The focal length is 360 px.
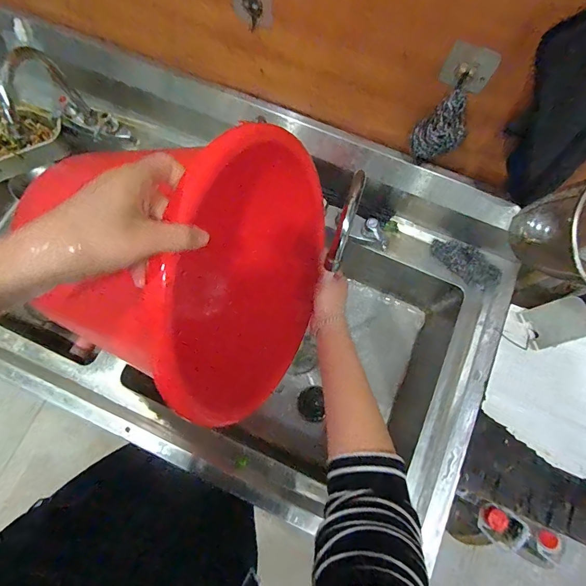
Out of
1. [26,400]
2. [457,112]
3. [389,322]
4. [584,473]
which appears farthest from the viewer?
[26,400]

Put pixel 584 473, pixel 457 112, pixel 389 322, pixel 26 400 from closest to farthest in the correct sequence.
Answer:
pixel 457 112 < pixel 584 473 < pixel 389 322 < pixel 26 400

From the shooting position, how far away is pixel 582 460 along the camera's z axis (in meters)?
0.56

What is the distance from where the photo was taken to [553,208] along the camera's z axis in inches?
18.00

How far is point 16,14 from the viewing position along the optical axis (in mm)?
635

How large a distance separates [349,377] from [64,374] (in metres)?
0.47

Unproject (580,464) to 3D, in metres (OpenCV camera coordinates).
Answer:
(0.446, 0.265, 0.556)

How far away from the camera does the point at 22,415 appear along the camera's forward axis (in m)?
1.22

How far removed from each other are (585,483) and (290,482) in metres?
0.45

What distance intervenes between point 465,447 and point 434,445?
4.9 centimetres

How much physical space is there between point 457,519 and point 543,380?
0.58m

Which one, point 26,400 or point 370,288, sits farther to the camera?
point 26,400

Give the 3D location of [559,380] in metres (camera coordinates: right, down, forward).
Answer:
(0.439, 0.143, 0.590)

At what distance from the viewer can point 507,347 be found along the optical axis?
0.61 metres

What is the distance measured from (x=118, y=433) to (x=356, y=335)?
1.602ft

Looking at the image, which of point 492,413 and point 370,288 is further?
point 370,288

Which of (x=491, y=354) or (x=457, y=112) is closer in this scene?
(x=457, y=112)

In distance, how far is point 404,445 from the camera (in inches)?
24.42

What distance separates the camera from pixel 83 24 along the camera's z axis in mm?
668

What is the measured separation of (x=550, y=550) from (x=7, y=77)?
1541 millimetres

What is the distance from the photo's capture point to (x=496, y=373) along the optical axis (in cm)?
60.1

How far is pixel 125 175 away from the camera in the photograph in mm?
233

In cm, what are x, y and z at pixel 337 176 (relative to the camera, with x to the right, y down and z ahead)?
(7.7, -20.2, 62.1)
